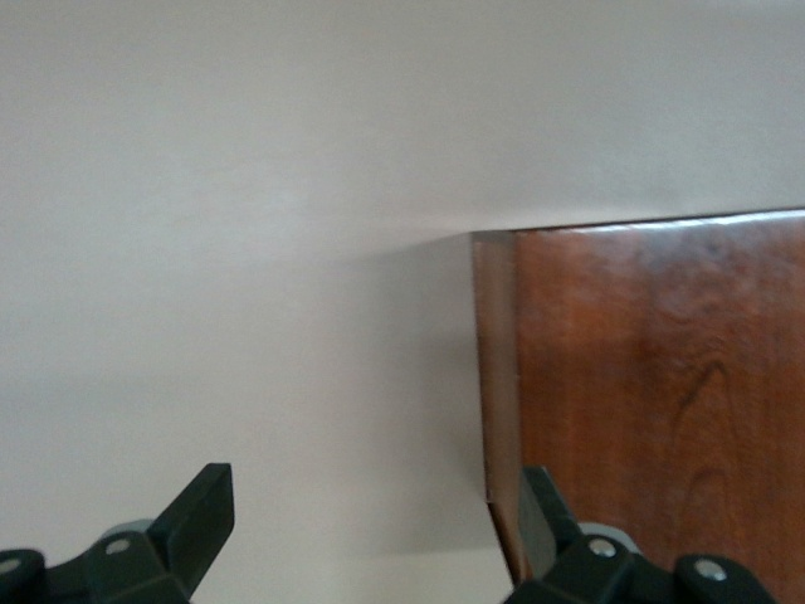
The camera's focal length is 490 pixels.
the box @ (654, 391) lateral side = right
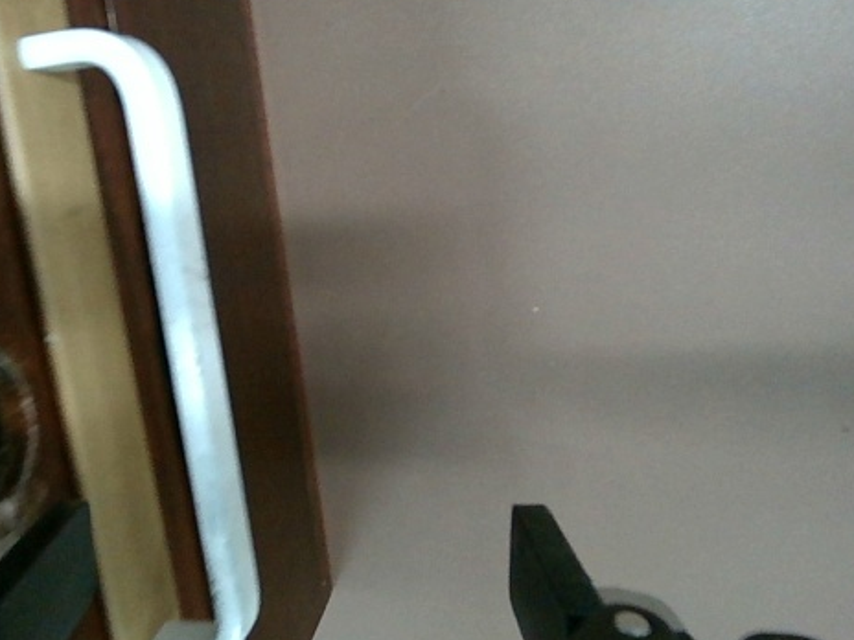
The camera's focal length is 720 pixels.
the white U-shaped bar handle @ (184, 359) lateral side = left
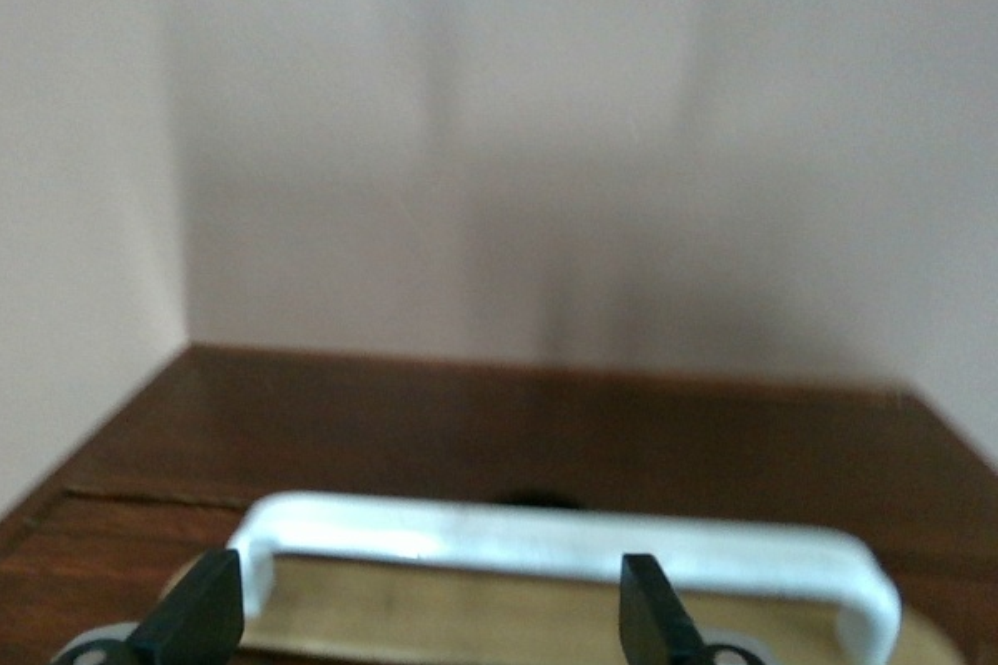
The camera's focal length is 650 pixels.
the drawer @ (568, 644) lateral side = right
